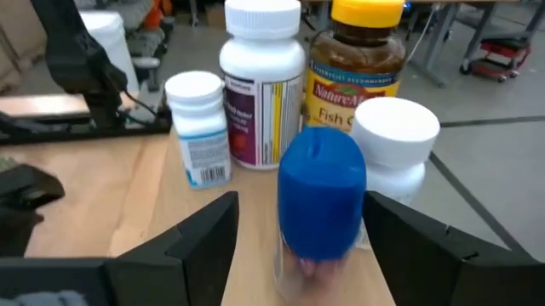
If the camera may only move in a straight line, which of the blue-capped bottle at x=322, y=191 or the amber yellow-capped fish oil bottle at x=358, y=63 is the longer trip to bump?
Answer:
the amber yellow-capped fish oil bottle
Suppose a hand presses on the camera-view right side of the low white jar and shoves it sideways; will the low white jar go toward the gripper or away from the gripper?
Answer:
toward the gripper
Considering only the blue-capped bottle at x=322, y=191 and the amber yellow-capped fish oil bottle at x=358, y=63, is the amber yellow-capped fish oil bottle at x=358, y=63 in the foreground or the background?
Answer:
the background
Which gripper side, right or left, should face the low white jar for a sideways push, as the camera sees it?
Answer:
right
